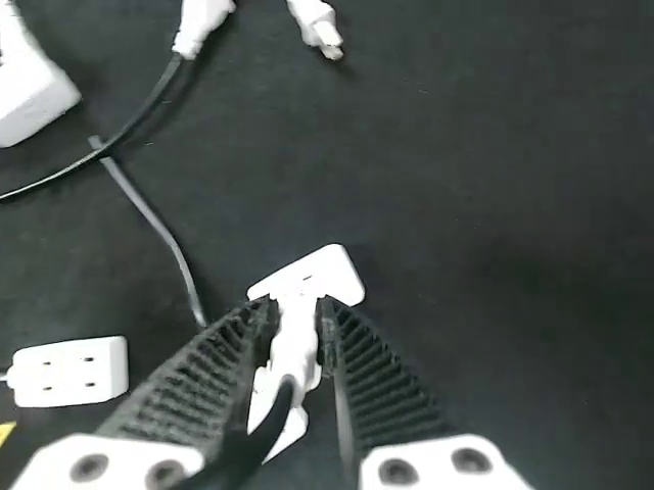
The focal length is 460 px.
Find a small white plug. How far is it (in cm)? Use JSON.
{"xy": [314, 15], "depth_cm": 23.2}
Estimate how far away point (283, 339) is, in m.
0.122
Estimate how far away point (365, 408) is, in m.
0.089
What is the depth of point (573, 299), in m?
0.227
